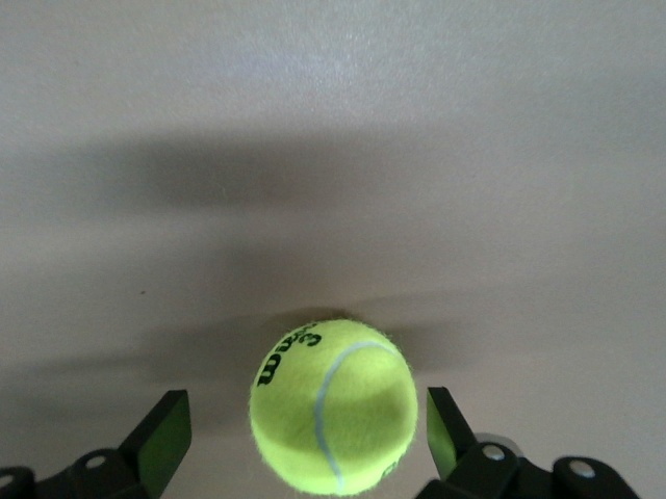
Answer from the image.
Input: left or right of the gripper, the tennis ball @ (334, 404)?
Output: right
